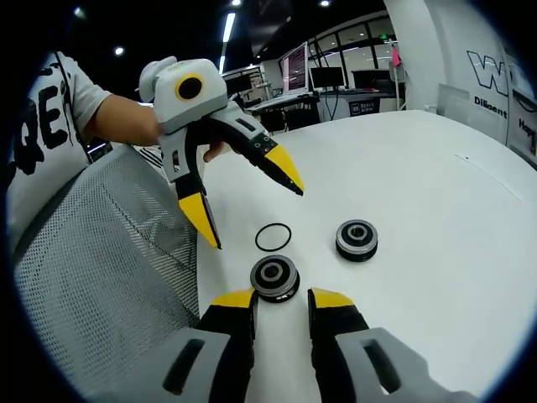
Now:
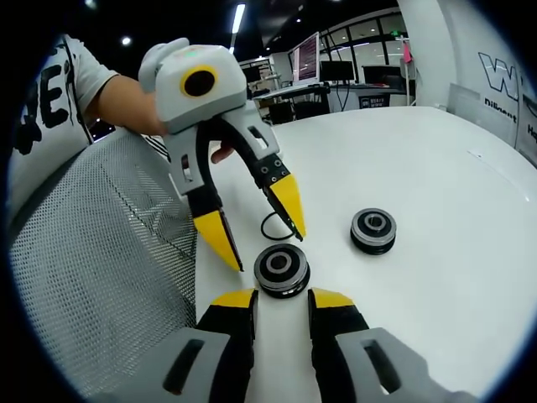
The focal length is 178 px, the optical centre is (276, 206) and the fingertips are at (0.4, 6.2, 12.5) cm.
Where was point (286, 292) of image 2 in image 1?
[279, 297]
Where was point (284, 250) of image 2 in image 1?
[276, 261]
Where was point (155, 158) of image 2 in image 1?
[152, 174]
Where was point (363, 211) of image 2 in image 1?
[347, 222]
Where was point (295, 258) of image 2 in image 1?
[286, 267]
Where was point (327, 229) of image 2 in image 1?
[314, 240]
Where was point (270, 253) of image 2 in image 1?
[264, 263]
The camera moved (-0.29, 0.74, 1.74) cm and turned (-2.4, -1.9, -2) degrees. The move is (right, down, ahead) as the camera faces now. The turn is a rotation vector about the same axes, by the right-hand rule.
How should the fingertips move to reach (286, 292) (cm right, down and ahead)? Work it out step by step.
Match in image 1: (279, 297)
Lens distortion: small
Corrected for the turn = (279, 297) rotated by (2.4, 1.9, 2) degrees = (282, 288)
Parallax in x = 282 − 286 = -4 px, too small to triangulate
Depth by eye ≈ 11.8 cm
Right of the camera ≈ 0.7 cm
Down from the camera ≈ 6.3 cm
Offset = (right, down, depth) − fingertips = (0.7, 6.3, 11.8) − (0.4, 6.2, 12.5) = (0.3, 0.1, -0.7) cm
Between the fingers? yes
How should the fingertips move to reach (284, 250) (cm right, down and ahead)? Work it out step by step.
Match in image 1: (276, 261)
Lens distortion: small
Corrected for the turn = (276, 261) rotated by (2.4, 1.9, 2) degrees = (280, 253)
Parallax in x = 280 − 284 = -4 px, too small to triangulate
Depth by eye ≈ 13.9 cm
Right of the camera = (x − centre x) × depth ÷ focal length = (284 − 276) × 13.9 ÷ 178 = 0.6 cm
Down from the camera = (y − centre y) × depth ÷ focal length = (250 − 206) × 13.9 ÷ 178 = 3.4 cm
Offset = (right, down, depth) − fingertips = (0.6, 3.4, 13.9) − (0.4, 6.2, 12.5) = (0.2, -2.8, 1.4) cm
Between the fingers? no
